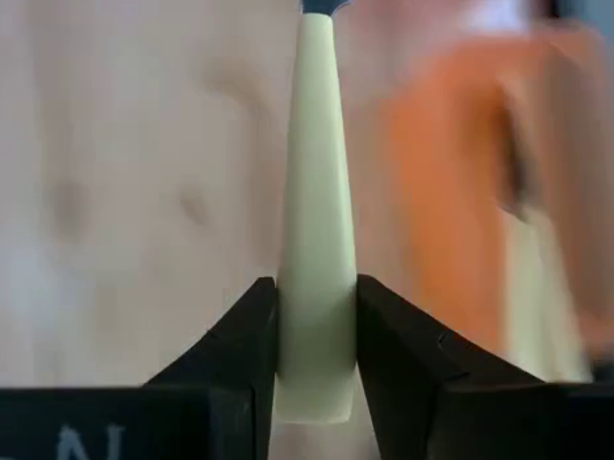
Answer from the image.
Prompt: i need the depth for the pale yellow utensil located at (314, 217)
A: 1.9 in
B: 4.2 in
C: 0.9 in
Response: B

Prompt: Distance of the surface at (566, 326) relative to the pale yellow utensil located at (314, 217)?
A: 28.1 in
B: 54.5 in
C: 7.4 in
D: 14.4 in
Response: C

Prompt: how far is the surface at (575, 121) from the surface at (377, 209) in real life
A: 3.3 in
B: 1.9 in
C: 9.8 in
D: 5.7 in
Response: D

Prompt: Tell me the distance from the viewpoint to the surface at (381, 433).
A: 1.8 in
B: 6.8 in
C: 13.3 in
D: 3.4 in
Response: D

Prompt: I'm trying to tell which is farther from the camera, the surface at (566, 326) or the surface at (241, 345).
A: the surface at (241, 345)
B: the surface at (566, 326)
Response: B

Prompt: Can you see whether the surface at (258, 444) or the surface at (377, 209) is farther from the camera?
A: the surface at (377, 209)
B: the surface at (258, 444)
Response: A

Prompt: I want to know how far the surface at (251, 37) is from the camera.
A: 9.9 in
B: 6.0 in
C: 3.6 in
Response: A

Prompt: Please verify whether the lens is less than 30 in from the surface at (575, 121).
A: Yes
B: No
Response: A

